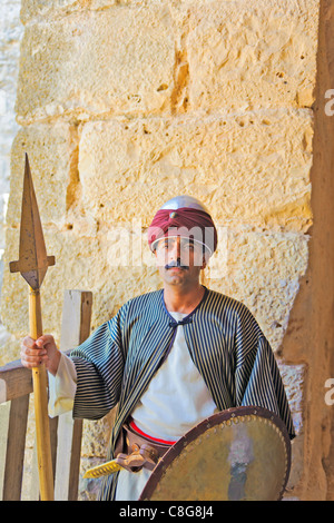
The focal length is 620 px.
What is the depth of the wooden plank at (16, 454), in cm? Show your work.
Edges: (20, 397), (10, 500)
Actual span ≈ 37.4 cm
Apparent span = sqrt((20 - 10)^2 + (500 - 397)^2) = 103 px
Distance = focal length * actual span / apparent span = 620 * 37.4 / 103 = 225.1 cm
